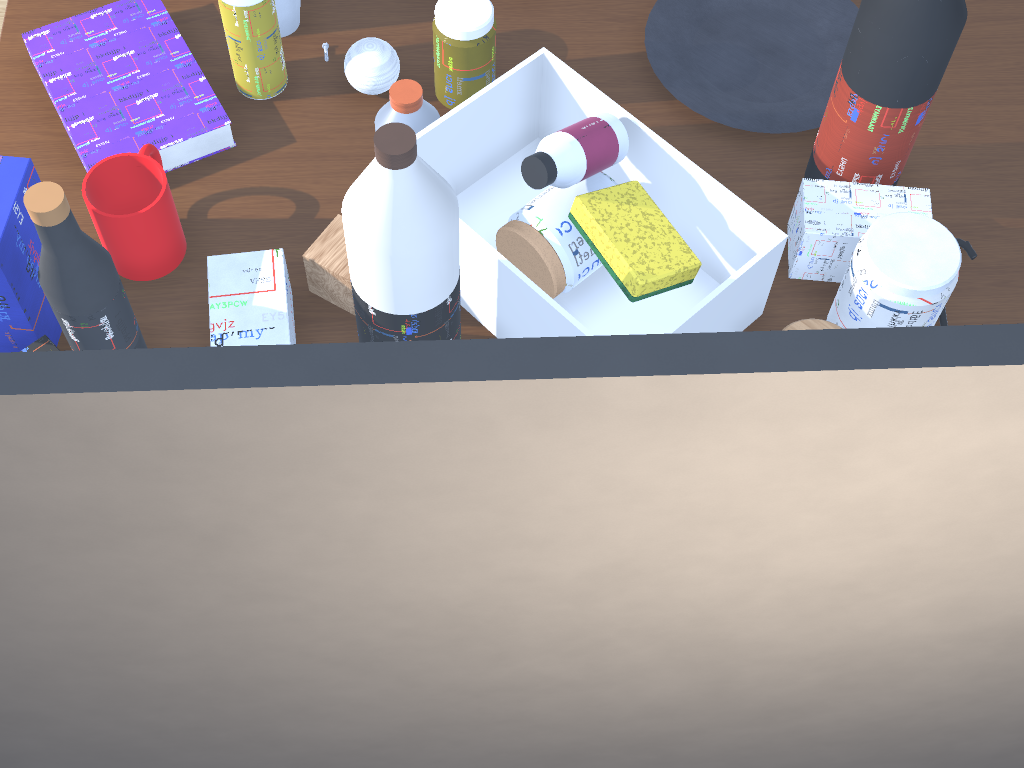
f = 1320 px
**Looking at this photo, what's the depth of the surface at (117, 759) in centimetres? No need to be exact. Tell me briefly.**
Roughly 96 cm from the viewpoint.

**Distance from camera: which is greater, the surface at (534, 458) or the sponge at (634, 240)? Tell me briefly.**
It would be the sponge at (634, 240).

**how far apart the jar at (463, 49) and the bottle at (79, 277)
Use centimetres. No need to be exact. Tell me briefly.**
About 44 cm.

